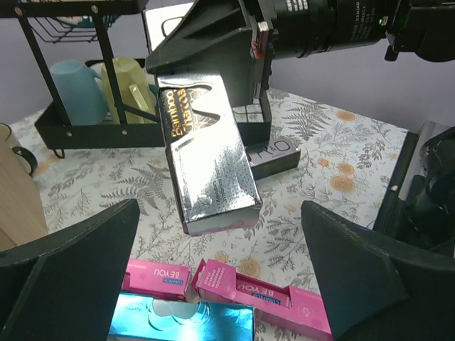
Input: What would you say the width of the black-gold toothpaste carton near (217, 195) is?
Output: Roughly 4.9 cm.
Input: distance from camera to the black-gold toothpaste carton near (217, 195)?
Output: Roughly 16.2 cm.
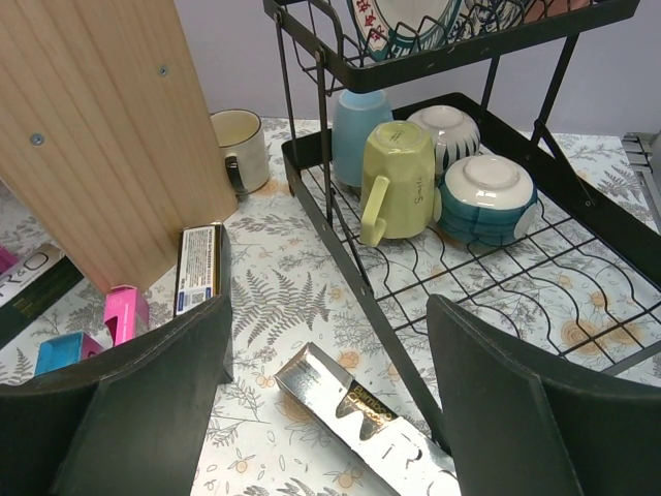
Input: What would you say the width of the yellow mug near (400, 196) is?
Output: Roughly 7.5 cm.
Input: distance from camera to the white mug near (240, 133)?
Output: Roughly 53.9 cm.
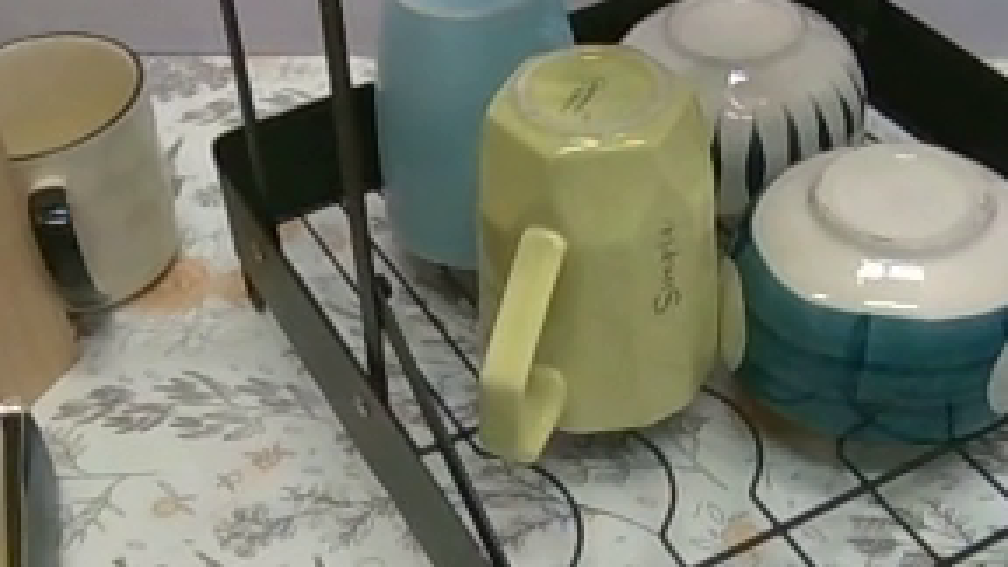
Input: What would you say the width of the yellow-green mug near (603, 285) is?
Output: Roughly 7.6 cm.
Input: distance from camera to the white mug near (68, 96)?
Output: Roughly 55.7 cm.
